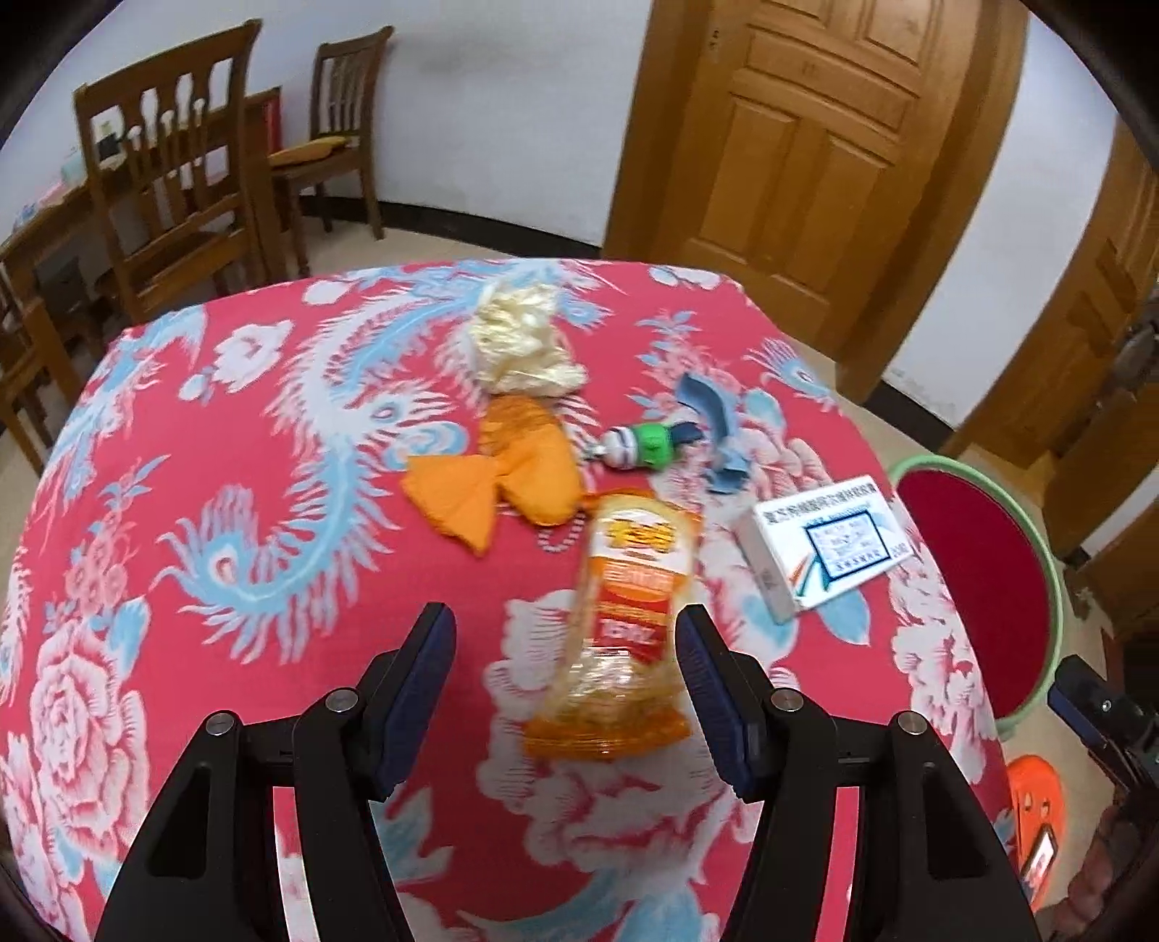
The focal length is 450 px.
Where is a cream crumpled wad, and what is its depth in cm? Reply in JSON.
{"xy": [522, 348], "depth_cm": 18.3}
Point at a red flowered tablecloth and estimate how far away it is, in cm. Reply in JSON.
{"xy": [218, 508], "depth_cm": 15.9}
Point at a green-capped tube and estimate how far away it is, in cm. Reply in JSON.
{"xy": [645, 446], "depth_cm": 18.9}
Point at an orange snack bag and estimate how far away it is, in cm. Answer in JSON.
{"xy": [624, 624], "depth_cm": 13.8}
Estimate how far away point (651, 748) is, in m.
0.13
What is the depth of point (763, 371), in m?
0.27
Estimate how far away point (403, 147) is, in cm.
121.9
